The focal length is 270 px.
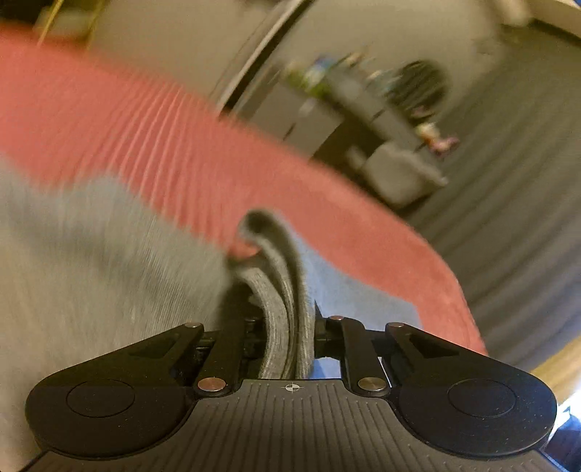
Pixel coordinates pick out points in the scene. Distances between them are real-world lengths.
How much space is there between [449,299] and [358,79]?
1186mm

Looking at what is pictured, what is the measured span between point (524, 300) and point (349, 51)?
1.667m

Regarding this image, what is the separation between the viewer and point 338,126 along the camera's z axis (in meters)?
1.378

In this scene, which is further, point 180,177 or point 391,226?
point 391,226

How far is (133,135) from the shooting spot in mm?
241

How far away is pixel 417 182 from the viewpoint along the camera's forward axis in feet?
4.310

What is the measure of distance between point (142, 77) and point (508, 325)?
4.987 ft

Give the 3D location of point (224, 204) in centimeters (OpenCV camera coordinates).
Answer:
(-7.0, -4.1, 26.7)

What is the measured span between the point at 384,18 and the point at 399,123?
73.6 cm

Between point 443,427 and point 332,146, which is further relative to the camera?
point 332,146

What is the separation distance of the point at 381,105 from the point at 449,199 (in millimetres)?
691

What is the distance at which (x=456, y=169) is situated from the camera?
4.825 ft

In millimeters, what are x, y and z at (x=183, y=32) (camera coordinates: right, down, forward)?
(-649, -1238, 1132)

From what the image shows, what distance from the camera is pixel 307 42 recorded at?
1272mm

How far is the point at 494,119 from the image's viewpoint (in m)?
1.277

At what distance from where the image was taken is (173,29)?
43.22 inches

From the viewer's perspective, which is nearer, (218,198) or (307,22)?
(218,198)

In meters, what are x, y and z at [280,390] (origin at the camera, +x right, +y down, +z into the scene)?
(-0.003, 0.036, 0.062)

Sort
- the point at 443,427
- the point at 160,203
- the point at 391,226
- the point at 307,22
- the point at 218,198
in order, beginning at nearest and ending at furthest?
the point at 443,427 < the point at 160,203 < the point at 218,198 < the point at 391,226 < the point at 307,22

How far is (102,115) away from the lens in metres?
0.227

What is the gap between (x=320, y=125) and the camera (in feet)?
4.328

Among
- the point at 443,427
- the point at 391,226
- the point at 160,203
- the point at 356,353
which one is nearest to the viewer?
the point at 443,427

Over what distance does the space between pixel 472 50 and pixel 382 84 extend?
0.881 metres
